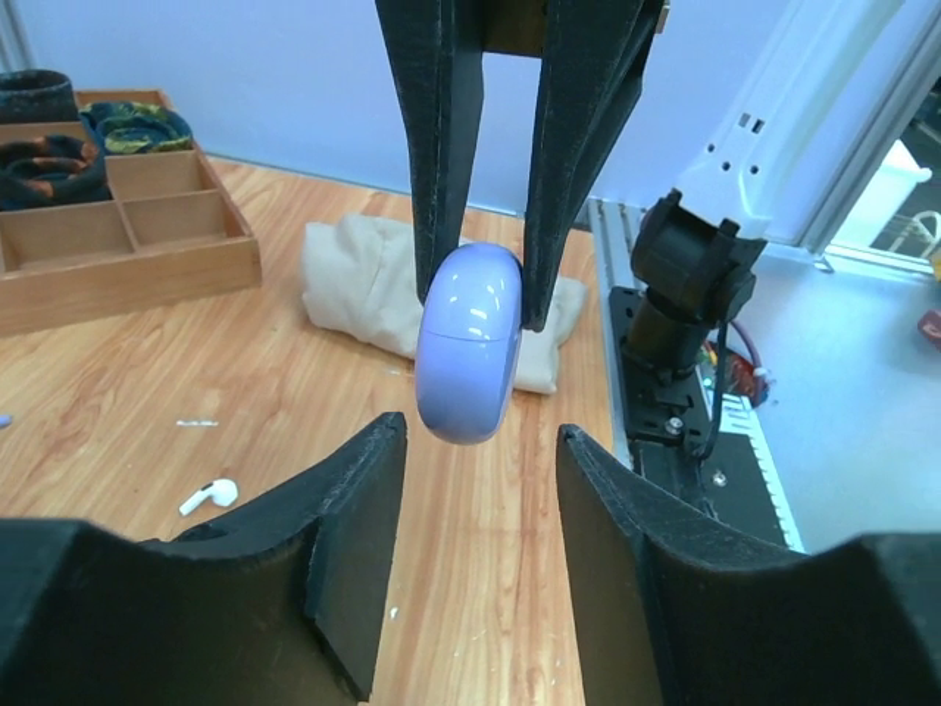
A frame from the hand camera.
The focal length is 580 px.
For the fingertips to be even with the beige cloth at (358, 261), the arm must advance 273 mm.
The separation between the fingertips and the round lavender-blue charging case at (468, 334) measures 38 mm.
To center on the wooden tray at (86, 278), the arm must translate left.
